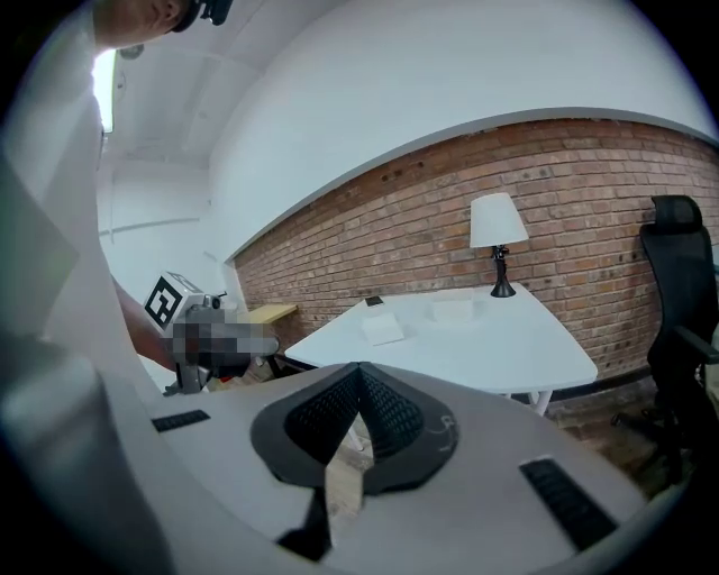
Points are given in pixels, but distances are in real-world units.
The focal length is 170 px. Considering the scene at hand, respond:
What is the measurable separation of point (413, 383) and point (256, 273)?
2108mm

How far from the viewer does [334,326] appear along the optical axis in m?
0.70

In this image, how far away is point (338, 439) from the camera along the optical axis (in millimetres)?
77

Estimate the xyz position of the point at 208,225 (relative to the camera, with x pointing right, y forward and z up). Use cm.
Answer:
(-222.9, 192.2, 89.0)

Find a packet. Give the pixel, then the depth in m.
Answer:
[382,327], 0.460 m

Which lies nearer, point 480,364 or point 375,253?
point 480,364

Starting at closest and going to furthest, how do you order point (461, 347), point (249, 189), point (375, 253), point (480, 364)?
point (480, 364) → point (461, 347) → point (375, 253) → point (249, 189)

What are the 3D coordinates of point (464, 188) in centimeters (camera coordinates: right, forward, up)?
(45.7, 62.2, 43.2)

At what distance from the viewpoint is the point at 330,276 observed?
3.817 ft

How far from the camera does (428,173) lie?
68.2cm

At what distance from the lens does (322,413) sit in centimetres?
6.8

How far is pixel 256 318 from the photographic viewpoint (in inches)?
53.85

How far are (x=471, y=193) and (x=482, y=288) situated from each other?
0.42m

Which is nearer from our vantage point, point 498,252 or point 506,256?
point 498,252

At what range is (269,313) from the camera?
1.42 meters

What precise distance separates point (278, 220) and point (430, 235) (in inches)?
42.95

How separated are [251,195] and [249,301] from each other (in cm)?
144.1

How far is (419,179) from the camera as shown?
28.01 inches
